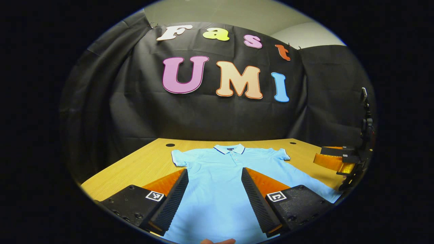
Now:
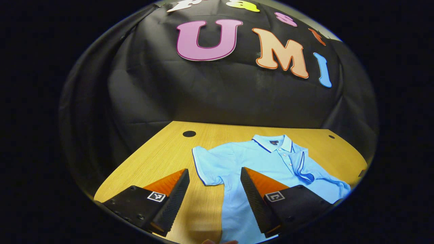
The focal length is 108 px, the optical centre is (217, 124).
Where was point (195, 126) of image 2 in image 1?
[175, 141]
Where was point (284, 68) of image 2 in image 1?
[239, 94]
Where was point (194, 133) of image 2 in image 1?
[173, 145]
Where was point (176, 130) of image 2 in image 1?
[160, 143]
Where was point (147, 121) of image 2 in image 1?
[139, 136]
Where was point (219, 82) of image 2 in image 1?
[191, 109]
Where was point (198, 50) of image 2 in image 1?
[177, 84]
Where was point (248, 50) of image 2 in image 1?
[211, 82]
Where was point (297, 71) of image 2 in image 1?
[251, 94]
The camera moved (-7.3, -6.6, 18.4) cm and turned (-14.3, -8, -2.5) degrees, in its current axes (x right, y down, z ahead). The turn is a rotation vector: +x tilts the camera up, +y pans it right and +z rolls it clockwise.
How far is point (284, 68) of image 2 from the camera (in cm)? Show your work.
Match in image 1: (239, 94)
Lens distortion: too large to triangulate
Depth ≈ 36.7 cm
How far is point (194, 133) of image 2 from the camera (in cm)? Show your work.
Match in image 1: (173, 145)
Lens distortion: too large to triangulate
Depth ≈ 41.0 cm
